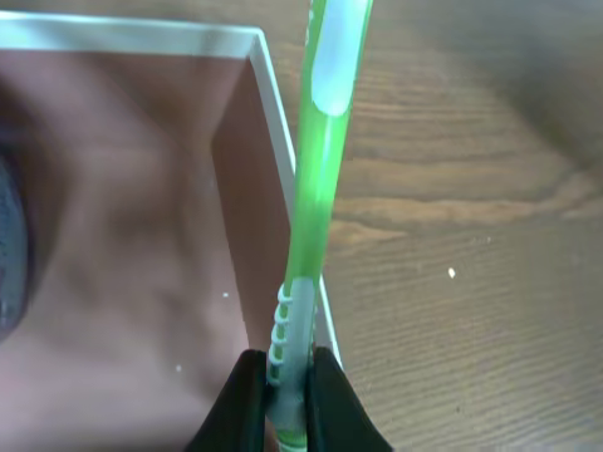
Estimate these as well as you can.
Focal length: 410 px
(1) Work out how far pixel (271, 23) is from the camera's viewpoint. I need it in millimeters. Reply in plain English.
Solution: Relative to the camera, pixel (271, 23) sits at a depth of 253 mm.
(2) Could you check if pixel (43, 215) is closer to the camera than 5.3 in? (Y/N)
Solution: N
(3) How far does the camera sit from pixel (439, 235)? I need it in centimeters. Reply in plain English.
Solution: The camera sees pixel (439, 235) at a depth of 26.2 cm.
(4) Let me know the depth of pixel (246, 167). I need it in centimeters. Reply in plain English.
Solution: The distance from the camera to pixel (246, 167) is 16.4 cm.
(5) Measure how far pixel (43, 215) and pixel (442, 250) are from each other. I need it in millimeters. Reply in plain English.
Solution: The distance separating pixel (43, 215) and pixel (442, 250) is roughly 222 mm.
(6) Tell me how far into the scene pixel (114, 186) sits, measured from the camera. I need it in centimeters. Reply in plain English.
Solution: In this image, the depth of pixel (114, 186) is roughly 19.1 cm.
